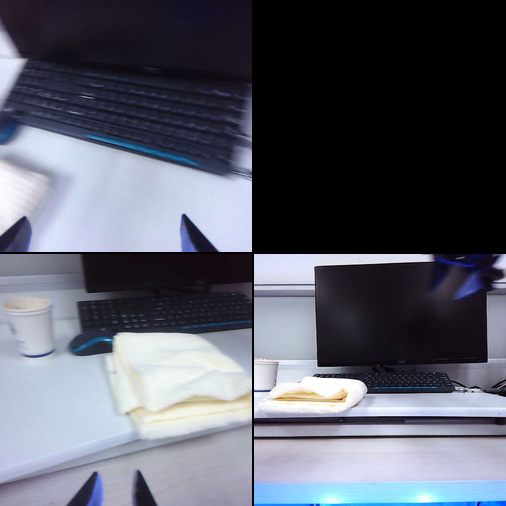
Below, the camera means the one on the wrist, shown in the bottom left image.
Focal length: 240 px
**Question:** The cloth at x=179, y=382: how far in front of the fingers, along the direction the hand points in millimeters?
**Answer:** 200 mm along the approach axis.

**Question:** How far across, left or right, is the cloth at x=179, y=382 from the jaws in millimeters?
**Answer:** 56 mm to the right, more or less.

